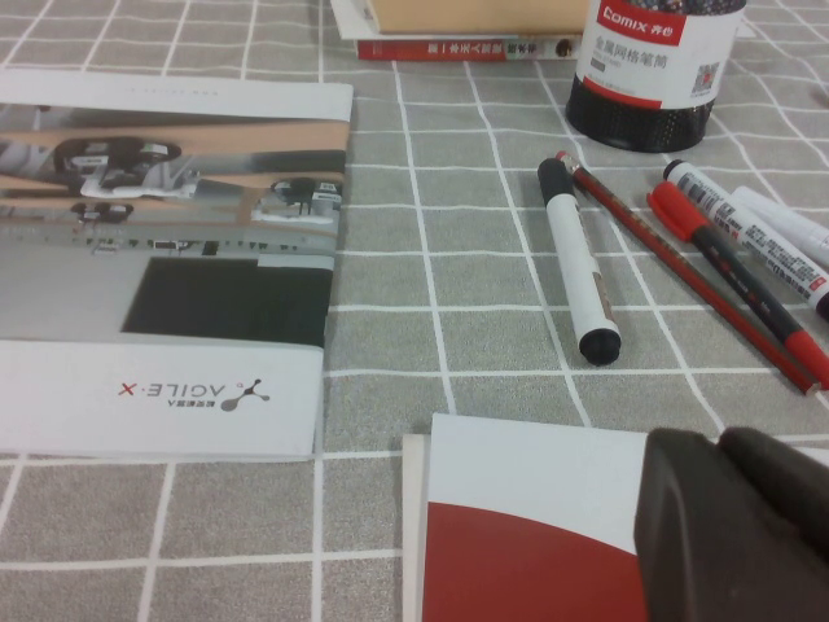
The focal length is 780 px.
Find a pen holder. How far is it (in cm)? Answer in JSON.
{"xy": [654, 55], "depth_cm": 41.7}
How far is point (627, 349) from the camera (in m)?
0.320
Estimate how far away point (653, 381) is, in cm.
30.6
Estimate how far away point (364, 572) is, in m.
0.236
